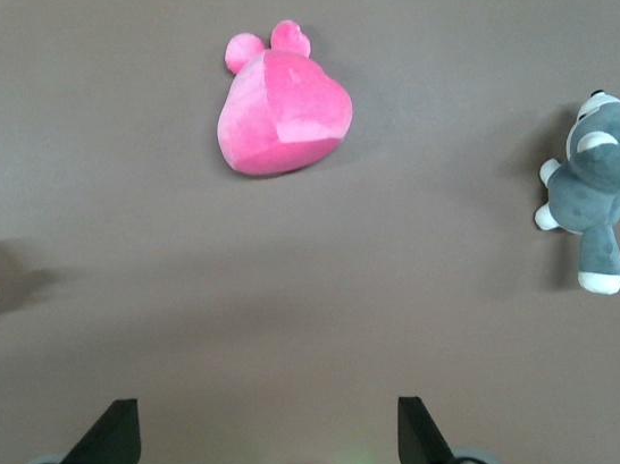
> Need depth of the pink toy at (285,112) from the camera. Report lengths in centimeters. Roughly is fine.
55 centimeters
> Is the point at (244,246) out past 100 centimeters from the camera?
No
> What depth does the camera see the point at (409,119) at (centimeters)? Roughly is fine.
69 centimeters
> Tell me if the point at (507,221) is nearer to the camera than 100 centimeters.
Yes
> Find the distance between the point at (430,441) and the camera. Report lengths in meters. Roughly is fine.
0.12 meters
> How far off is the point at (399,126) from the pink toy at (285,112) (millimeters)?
224 millimeters
